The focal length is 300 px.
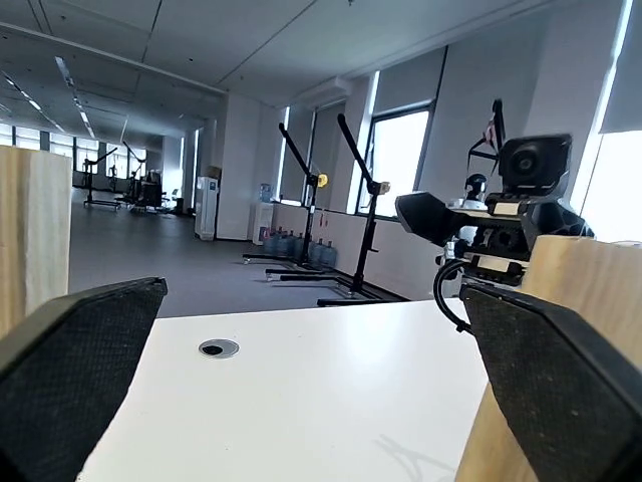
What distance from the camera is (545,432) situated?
63mm

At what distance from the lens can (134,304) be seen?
8.0 cm

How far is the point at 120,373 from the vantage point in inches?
2.94

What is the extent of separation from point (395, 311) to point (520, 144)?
1.989ft

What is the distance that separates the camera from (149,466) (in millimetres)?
261

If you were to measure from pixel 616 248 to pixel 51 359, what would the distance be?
0.192 meters

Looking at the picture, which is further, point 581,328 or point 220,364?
point 220,364

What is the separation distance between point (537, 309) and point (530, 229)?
6.57 inches

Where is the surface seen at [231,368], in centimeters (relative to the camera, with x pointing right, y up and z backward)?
(-12.4, -14.5, -42.2)

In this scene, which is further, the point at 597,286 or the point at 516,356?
the point at 597,286

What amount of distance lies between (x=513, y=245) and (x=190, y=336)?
0.454 metres

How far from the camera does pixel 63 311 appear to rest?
0.200 feet

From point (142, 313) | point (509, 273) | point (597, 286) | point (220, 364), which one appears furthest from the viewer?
point (220, 364)

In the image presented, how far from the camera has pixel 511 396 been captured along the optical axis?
7.2cm

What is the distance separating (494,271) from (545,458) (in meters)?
0.177

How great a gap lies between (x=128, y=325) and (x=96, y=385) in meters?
0.015

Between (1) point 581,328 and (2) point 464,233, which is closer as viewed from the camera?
(1) point 581,328

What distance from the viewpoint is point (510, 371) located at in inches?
2.85

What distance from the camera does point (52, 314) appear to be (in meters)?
0.061

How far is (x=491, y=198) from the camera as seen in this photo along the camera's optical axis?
22.0 centimetres

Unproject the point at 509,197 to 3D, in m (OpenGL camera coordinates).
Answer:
(0.132, 0.046, -0.214)

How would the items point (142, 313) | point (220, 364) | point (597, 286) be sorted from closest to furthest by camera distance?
point (142, 313), point (597, 286), point (220, 364)

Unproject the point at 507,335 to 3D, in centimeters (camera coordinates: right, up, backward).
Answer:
(4.5, -1.7, -7.3)
